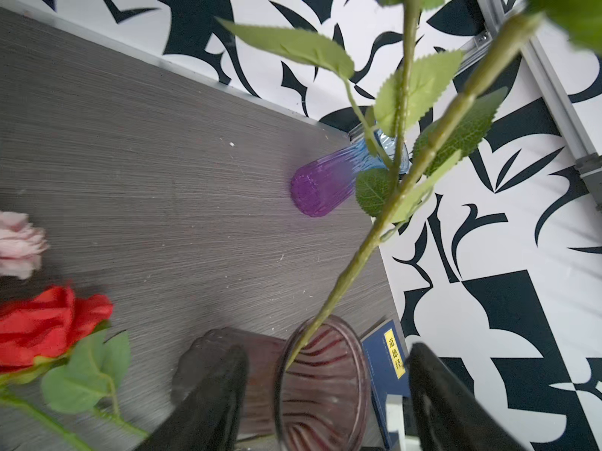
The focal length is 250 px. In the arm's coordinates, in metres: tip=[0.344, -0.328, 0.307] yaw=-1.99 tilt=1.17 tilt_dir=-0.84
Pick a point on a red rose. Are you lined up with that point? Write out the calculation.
Red rose: pixel (39, 326)
Going straight down, the gripper lands at: (134, 372)
Offset right in the picture ≈ -0.086 m
Offset up in the picture ≈ 0.028 m
Picture right, in the arm's axes = (cos(yaw), sin(yaw)) = (cos(-1.99), sin(-1.99)) = (-0.407, -0.913)
Picture up, in the arm's axes = (-sin(yaw), cos(yaw)) = (0.913, -0.407)
Move = offset right * picture right + offset up * picture up = -0.086 * (-0.407, -0.913) + 0.028 * (0.913, -0.407) = (0.061, 0.067) m
Target = tip + move = (0.344, -0.328) + (0.061, 0.067) = (0.405, -0.261) m
Length of the move = sqrt(0.061^2 + 0.067^2) = 0.091 m
Lined up (within 0.02 m)? 0.091 >= 0.02, so no
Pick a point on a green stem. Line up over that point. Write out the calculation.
Green stem: pixel (102, 414)
Going straight down, the gripper lands at: (134, 372)
Offset right in the picture ≈ -0.018 m
Offset up in the picture ≈ -0.033 m
Picture right, in the arm's axes = (cos(yaw), sin(yaw)) = (cos(-1.99), sin(-1.99)) = (-0.407, -0.913)
Picture up, in the arm's axes = (-sin(yaw), cos(yaw)) = (0.913, -0.407)
Move = offset right * picture right + offset up * picture up = -0.018 * (-0.407, -0.913) + (-0.033) * (0.913, -0.407) = (-0.023, 0.030) m
Target = tip + move = (0.344, -0.328) + (-0.023, 0.030) = (0.321, -0.298) m
Length of the move = sqrt((-0.023)^2 + 0.030^2) = 0.038 m
Lined up before the move (within 0.02 m)? 0.038 >= 0.02, so no
